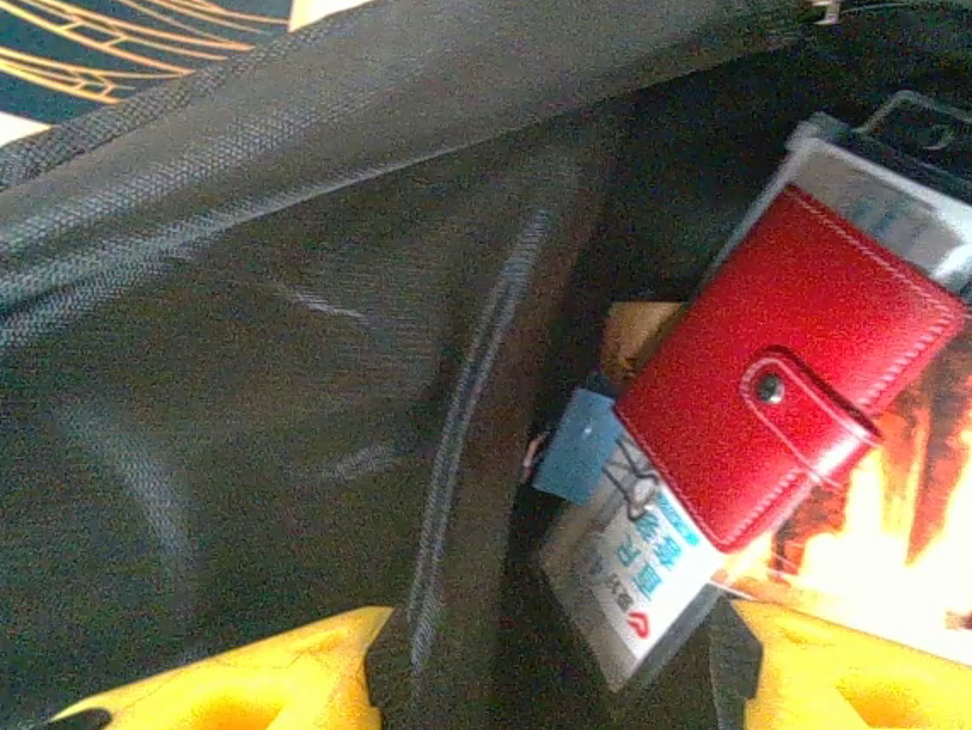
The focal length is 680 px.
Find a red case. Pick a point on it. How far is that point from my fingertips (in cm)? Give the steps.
Where the fingertips would meet: at (560, 639), depth ≈ 9.3 cm
Red case: at (812, 323), depth ≈ 20.9 cm
Forward = object depth − fingertip depth = 20.9 − 9.3 = 11.6 cm
Right of the fingertips ≈ 8.1 cm
Down from the fingertips ≈ -5.6 cm
Distance = √(forward² + right² + down²) = √(11.6² + 8.1² + (-5.6)²) = 15.2 cm
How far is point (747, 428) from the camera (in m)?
0.222
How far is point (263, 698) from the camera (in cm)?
7.1
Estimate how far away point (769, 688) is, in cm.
7.3
